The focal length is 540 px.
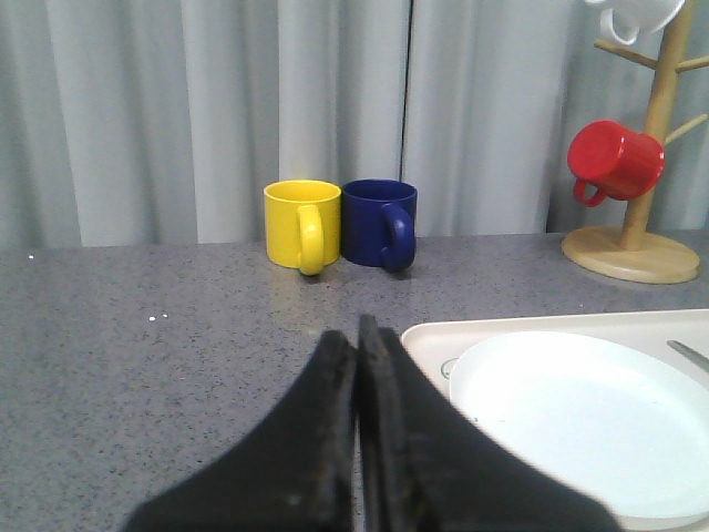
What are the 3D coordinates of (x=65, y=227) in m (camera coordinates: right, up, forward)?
(-0.365, 0.017, 0.690)

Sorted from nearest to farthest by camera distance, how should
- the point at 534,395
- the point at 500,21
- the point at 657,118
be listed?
1. the point at 534,395
2. the point at 657,118
3. the point at 500,21

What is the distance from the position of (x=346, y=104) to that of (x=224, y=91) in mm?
145

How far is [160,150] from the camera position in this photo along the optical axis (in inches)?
26.41

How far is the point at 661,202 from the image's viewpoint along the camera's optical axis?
75.5 cm

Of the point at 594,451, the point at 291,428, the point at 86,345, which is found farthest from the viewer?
the point at 86,345

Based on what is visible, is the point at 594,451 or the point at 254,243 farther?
the point at 254,243

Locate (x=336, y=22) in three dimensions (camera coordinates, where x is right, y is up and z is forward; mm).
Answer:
(-22, 252, 630)

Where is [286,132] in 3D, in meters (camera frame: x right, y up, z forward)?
(-0.084, 0.132, 0.657)

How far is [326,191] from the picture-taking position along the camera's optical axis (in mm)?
650

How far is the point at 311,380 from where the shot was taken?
0.095 meters

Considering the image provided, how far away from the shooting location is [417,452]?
2.76 inches

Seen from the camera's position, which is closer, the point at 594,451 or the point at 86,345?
the point at 594,451

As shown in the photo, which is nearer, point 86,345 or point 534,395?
point 534,395

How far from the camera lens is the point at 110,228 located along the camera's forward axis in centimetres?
67.3

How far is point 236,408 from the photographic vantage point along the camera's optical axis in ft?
1.290

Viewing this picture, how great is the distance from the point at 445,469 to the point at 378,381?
0.097 ft

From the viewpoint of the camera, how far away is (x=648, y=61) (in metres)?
0.589

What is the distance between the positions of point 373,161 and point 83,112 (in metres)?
0.337

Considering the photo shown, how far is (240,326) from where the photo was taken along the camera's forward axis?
50.0 centimetres

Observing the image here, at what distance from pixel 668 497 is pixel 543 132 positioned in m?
0.457

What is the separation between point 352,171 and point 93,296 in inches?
12.99

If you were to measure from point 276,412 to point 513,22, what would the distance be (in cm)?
64.7
